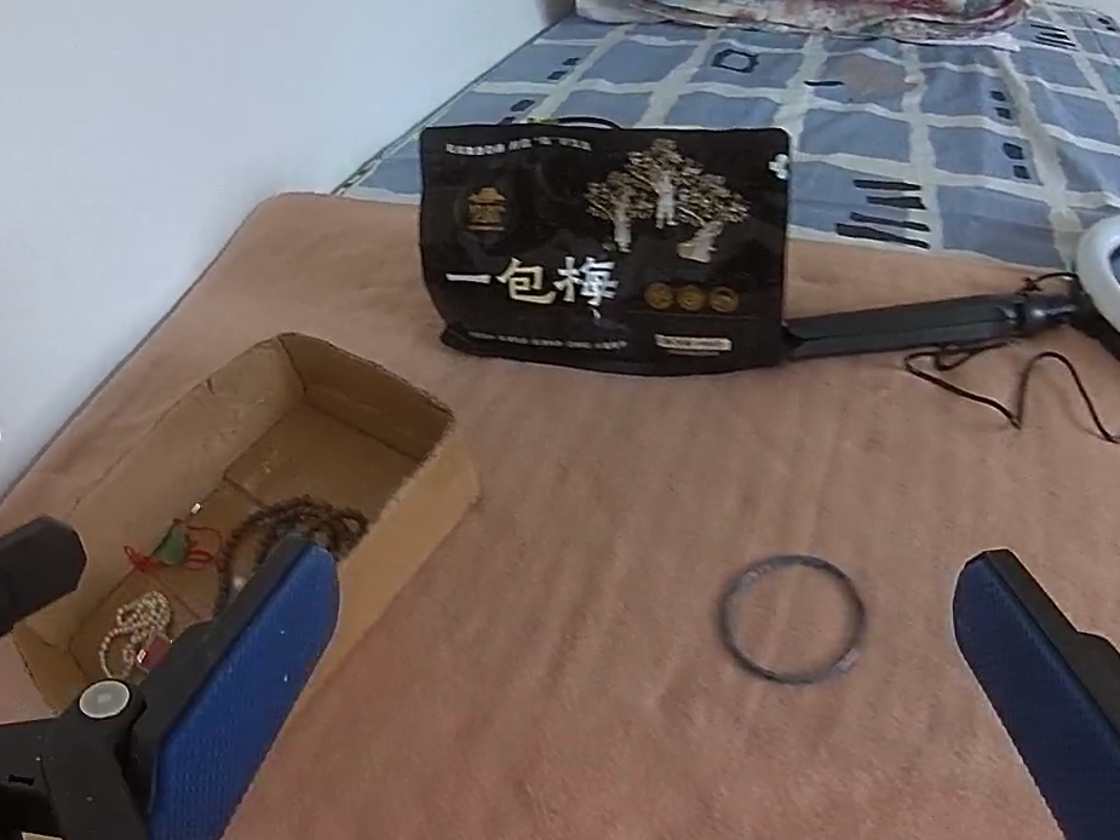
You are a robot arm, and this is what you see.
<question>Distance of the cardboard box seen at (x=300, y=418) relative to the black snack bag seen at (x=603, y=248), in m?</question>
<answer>0.230 meters</answer>
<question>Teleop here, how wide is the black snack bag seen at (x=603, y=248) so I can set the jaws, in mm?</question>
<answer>157 millimeters</answer>
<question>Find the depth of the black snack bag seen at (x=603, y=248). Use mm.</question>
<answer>465 millimeters</answer>
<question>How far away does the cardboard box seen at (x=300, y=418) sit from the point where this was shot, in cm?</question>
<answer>45.6 centimeters</answer>
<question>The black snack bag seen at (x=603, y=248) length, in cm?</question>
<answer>23.1 centimeters</answer>
